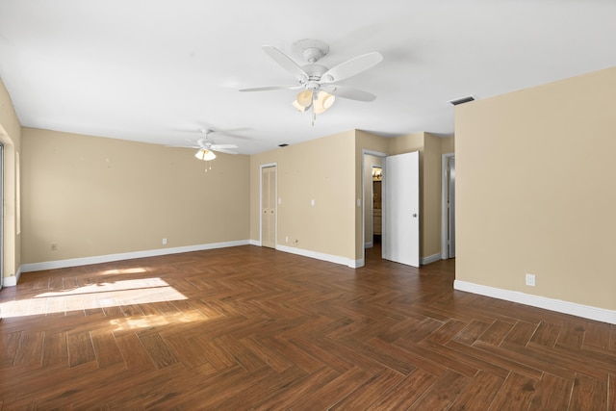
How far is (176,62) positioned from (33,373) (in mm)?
2514

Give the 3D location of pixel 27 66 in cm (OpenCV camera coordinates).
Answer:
(-249, -123, 266)

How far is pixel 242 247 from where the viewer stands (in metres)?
7.11

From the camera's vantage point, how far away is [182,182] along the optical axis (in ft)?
21.4

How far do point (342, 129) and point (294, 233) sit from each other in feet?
7.98

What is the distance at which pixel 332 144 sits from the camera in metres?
5.42

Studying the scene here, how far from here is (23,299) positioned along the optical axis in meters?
3.43

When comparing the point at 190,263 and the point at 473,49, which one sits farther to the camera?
the point at 190,263

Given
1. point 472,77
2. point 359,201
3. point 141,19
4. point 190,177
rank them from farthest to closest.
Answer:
1. point 190,177
2. point 359,201
3. point 472,77
4. point 141,19

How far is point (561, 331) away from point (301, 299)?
2411mm

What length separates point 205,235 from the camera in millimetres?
6891

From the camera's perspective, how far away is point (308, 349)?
7.51 feet

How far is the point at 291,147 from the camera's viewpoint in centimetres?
633

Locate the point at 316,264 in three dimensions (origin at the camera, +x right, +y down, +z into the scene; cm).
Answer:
(14, 103, 527)

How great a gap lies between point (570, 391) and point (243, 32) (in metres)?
3.12

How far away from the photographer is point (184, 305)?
10.7ft

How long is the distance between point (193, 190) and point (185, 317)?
4.24m

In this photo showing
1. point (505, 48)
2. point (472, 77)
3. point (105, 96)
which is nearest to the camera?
point (505, 48)

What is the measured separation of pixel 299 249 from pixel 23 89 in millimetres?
4651

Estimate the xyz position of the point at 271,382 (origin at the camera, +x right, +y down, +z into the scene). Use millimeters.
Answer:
(-227, 1115, 1884)

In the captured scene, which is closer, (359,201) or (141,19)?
(141,19)

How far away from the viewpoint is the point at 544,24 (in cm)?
204

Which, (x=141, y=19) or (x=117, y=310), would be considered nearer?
(x=141, y=19)
